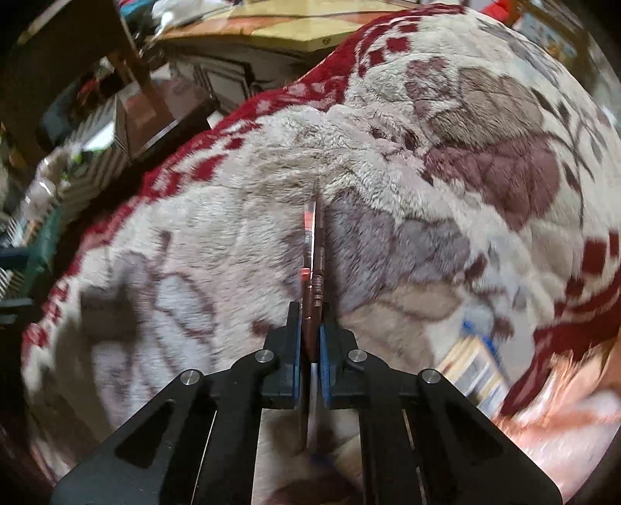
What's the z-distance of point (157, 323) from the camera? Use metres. 0.126 metres
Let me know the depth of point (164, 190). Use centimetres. 16.9 centimetres
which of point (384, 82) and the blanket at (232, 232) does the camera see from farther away point (384, 82)
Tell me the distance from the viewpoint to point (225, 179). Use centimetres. 16.1 centimetres
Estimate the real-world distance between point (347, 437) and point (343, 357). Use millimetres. 67 millimetres
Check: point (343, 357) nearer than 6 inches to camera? yep
